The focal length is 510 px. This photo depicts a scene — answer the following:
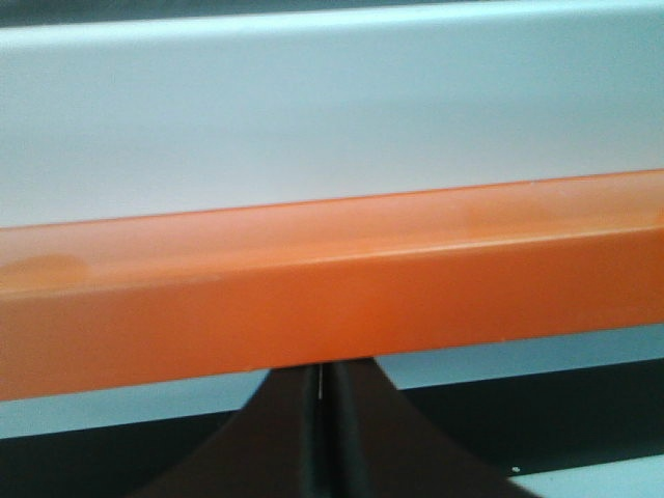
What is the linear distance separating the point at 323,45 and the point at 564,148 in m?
0.06

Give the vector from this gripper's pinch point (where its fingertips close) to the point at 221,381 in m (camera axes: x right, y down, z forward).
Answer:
(-0.035, 0.024, 0.058)

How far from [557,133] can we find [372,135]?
0.04 metres

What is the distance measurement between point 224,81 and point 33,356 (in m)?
0.06

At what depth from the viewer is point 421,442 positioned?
7.0 cm

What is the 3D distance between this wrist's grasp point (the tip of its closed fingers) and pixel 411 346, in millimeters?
31

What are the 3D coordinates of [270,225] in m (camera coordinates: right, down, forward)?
(-0.010, 0.000, 0.105)

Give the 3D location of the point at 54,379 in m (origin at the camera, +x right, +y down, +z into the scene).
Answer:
(-0.047, 0.027, 0.091)

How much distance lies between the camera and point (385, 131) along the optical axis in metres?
0.11

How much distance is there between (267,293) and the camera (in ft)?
0.29

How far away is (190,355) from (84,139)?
1.92 inches

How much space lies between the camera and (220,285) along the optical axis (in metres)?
0.09

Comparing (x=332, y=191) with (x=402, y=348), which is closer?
(x=402, y=348)

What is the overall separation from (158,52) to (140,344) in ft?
0.17

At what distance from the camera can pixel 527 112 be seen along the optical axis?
0.11 metres

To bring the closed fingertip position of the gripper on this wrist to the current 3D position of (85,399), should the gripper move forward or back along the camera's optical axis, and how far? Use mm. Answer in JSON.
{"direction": "forward", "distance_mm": 53}

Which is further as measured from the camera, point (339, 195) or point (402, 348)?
point (339, 195)

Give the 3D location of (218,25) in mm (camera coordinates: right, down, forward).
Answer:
(-19, -37, 95)

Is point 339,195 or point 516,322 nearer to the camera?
point 516,322

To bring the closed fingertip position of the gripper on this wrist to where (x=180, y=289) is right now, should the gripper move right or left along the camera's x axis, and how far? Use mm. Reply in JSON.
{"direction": "left", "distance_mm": 24}

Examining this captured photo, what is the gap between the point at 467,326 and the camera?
9.5 cm

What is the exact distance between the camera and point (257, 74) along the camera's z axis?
0.327 feet

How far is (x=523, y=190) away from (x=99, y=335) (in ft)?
0.30

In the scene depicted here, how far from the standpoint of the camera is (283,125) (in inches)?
4.18

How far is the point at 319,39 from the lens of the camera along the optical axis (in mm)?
98
